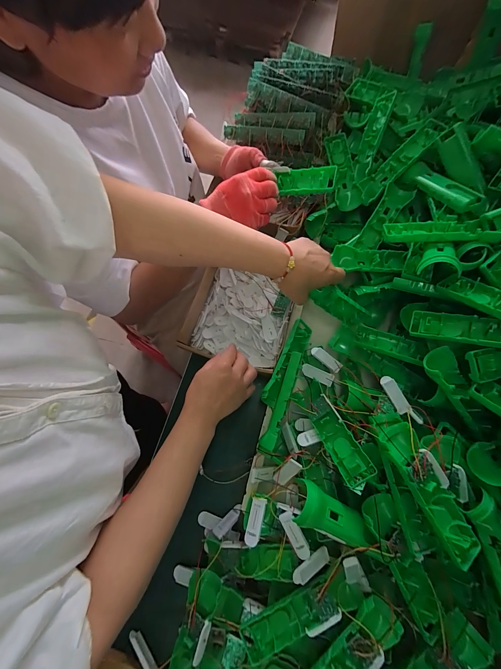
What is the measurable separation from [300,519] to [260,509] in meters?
0.071

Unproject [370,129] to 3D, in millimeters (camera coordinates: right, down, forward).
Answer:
(224, -382, 495)

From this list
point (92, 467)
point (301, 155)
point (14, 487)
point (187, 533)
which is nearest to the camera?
point (14, 487)

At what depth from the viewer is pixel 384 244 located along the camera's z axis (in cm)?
48.0

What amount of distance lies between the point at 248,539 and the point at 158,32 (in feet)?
1.841

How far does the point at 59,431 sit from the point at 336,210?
554mm

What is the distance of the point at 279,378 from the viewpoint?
0.441 meters

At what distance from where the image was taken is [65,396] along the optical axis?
223 millimetres

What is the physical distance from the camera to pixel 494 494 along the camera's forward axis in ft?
1.075

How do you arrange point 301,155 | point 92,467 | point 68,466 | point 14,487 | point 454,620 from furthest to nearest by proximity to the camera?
point 301,155, point 454,620, point 92,467, point 68,466, point 14,487

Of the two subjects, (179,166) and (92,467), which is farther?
(179,166)

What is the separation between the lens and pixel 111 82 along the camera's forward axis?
0.879 feet

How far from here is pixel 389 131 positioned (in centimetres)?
48.5

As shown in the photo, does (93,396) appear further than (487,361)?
No

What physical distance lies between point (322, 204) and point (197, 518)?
59.6cm

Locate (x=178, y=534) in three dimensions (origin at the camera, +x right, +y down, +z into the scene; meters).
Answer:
(-0.115, 0.317, 0.421)

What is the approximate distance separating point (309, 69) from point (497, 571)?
0.803m

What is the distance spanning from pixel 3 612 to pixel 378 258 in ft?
1.787

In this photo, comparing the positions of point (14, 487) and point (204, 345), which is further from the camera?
point (204, 345)

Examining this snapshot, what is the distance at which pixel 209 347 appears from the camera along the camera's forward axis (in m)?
0.487

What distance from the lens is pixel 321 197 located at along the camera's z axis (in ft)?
1.655

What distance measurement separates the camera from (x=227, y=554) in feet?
1.270

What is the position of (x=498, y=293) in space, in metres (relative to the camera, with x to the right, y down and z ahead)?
(0.316, -0.053, 0.338)
